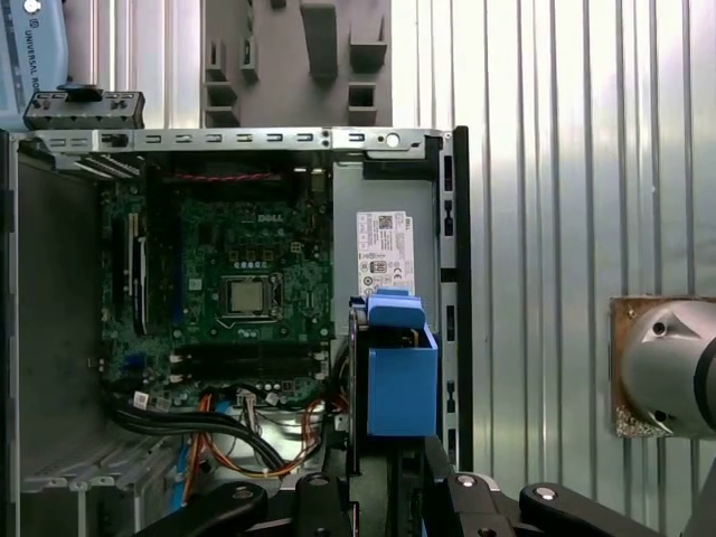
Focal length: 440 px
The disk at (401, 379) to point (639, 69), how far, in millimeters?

The distance is about 564 millimeters.

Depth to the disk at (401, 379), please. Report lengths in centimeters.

Roughly 12 centimeters.

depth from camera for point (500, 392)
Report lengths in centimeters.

50 centimeters.

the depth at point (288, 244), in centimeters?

It's 47 centimeters away.

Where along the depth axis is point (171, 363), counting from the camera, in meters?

Maybe 0.45 meters.

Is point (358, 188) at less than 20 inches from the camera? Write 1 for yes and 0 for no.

1

